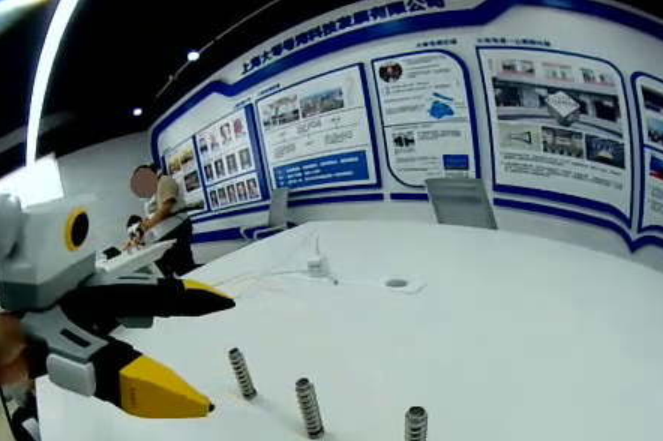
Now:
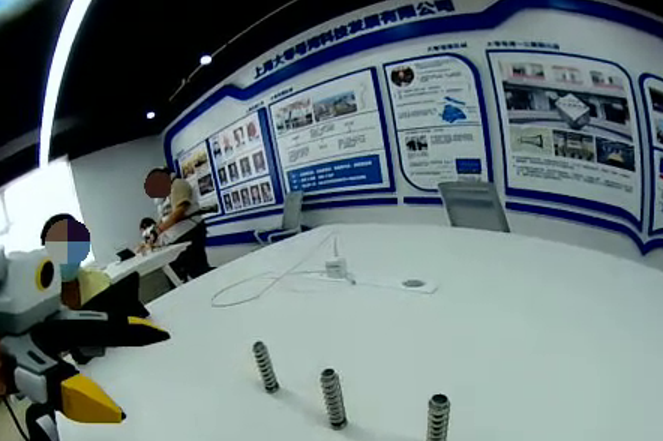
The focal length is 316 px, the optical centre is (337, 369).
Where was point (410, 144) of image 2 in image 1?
[397, 140]
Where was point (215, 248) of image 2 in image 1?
[200, 245]
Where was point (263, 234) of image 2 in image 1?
[248, 231]
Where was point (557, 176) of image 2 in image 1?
[545, 172]
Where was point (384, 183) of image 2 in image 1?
[371, 179]
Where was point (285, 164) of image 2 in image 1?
[272, 160]
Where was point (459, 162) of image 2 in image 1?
[447, 158]
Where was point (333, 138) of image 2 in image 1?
[320, 134]
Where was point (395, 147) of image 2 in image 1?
[382, 143]
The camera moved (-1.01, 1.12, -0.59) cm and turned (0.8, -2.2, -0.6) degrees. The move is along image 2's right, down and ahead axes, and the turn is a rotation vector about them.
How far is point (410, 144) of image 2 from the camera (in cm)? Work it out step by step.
In image 1: (397, 140)
Lens distortion: too large to triangulate
Estimated depth ≈ 177.9 cm
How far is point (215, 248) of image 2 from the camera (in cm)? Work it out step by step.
In image 1: (200, 245)
Lens distortion: too large to triangulate
Estimated depth ≈ 395.5 cm
